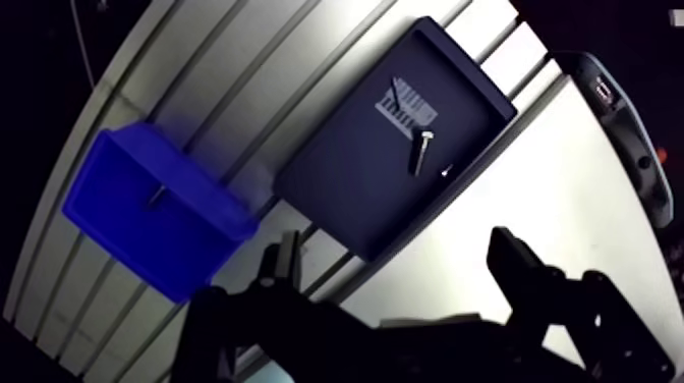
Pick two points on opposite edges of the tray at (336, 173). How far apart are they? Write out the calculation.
Physical size: about 21.0 cm
Edge pixels: (317, 227), (472, 60)
Apparent size = sqrt((472 - 317)^2 + (227 - 60)^2) = 228 px
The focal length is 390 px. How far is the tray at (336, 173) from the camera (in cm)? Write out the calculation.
Distance = focal length * physical size / apparent size = 390 * 21.0 / 228 = 35.9 cm
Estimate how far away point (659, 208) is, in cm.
37.6
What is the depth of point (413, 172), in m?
0.37
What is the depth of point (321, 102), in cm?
35.5
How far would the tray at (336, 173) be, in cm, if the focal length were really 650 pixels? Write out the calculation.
Distance = focal length * physical size / apparent size = 650 * 21.0 / 228 = 59.9 cm
